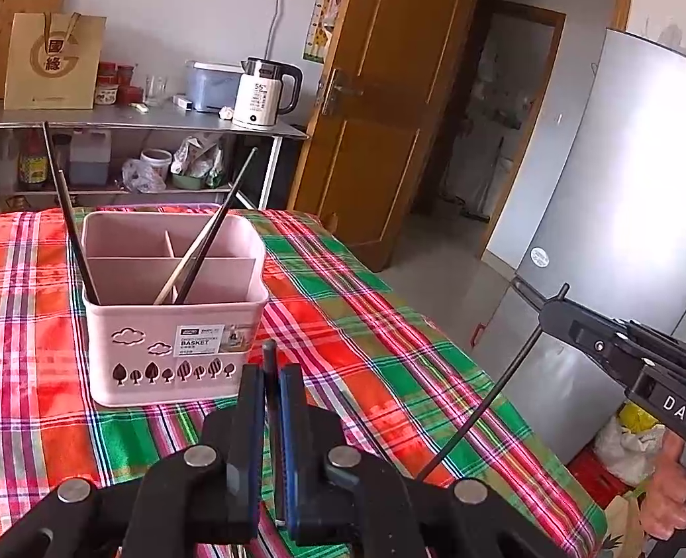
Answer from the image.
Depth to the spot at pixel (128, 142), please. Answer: 137.7 cm.
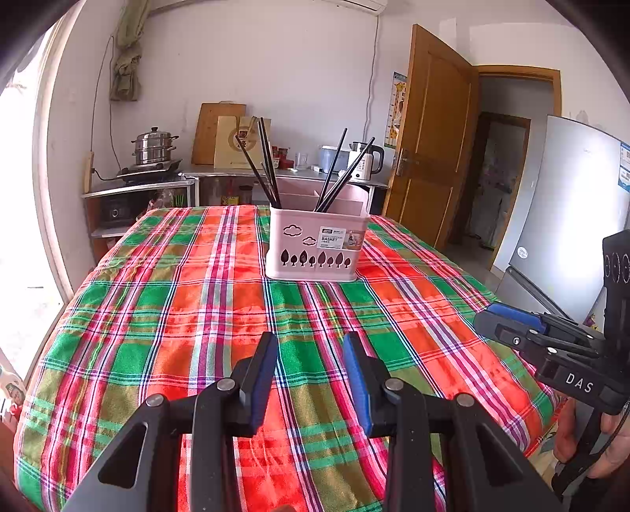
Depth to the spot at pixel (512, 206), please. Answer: 203.4 cm.
